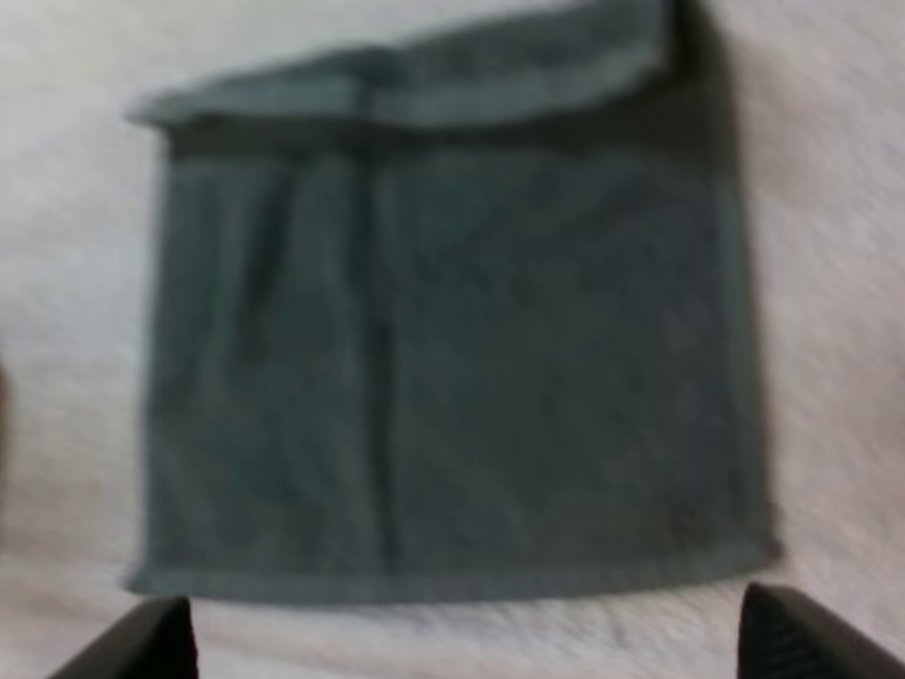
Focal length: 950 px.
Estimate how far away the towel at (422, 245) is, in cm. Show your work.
True span ≈ 22.5 cm
Edges: (404, 43), (455, 600)
Span in the image = √((455 − 404)² + (600 − 43)²) = 559 px
Depth = focal length × true span ÷ span in the image = 950 × 22.5 ÷ 559 = 38.2 cm
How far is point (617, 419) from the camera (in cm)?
33.4
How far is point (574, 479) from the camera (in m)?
0.342
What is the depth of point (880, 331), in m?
0.302
